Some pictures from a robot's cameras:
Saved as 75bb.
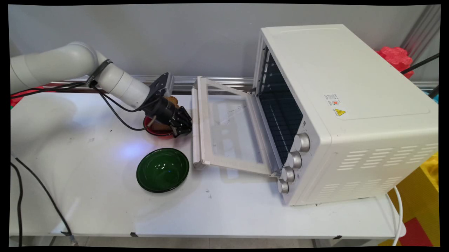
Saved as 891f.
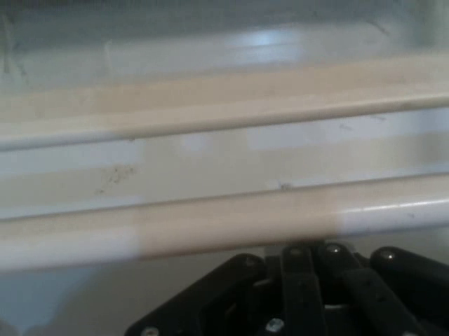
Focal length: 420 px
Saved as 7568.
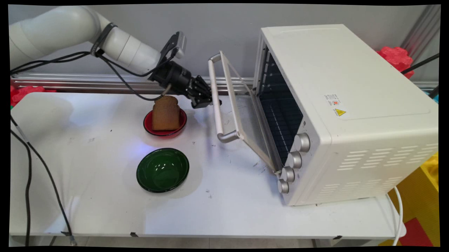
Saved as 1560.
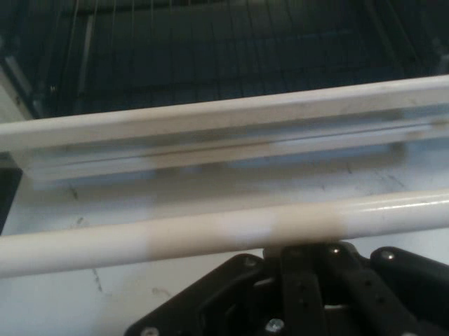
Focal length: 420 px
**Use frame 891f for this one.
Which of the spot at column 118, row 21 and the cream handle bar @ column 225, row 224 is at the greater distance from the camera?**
the spot at column 118, row 21

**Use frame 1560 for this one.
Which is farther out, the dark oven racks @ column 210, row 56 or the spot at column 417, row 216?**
the dark oven racks @ column 210, row 56

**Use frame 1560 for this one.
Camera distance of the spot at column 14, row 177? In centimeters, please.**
~45.2 cm

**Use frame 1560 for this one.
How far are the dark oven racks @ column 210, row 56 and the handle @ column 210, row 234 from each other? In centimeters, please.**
~41.7 cm

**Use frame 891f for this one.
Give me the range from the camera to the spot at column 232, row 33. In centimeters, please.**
~34.8 cm

